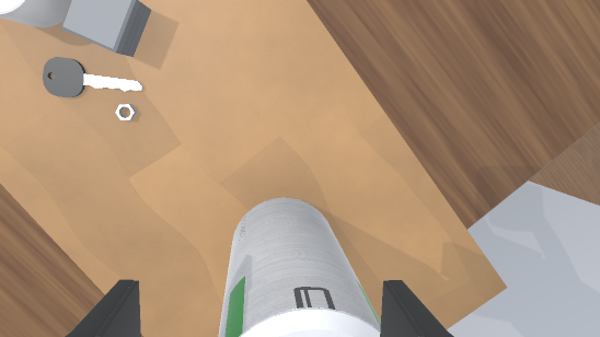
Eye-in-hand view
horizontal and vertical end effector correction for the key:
Left by 0.11 m / up by 0.07 m.
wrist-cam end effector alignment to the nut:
Left by 0.09 m / up by 0.05 m.
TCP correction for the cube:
Left by 0.08 m / up by 0.10 m.
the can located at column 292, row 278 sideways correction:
Right by 0.01 m.
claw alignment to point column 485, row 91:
Right by 0.14 m / up by 0.07 m.
